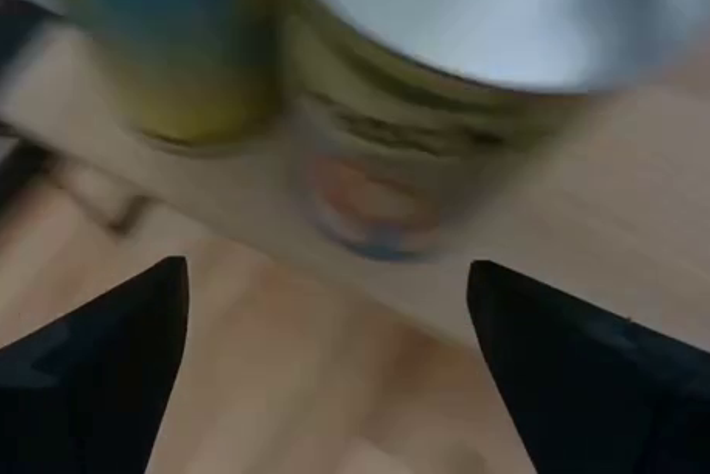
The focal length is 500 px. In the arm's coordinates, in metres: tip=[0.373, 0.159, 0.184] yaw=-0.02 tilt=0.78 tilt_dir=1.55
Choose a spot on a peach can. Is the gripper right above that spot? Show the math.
Peach can: pixel (446, 72)
Where the gripper would land: (310, 375)
Offset right in the image ≈ 0.011 m
Offset up in the image ≈ 0.018 m
Image right, in the arm's axes = (cos(yaw), sin(yaw)) = (cos(-0.02), sin(-0.02)) = (1.000, -0.020)
Image up, in the arm's axes = (-sin(yaw), cos(yaw)) = (0.020, 1.000)
Move = offset right × image right + offset up × image up = 0.011 × (1.000, -0.020) + 0.018 × (0.020, 1.000) = (0.011, 0.018) m
Target = tip + move = (0.373, 0.159) + (0.011, 0.018) = (0.384, 0.177) m
Length of the move = √(0.011² + 0.018²) = 0.021 m
Lined up (within 0.02 m)? 0.021 ≥ 0.02, so no
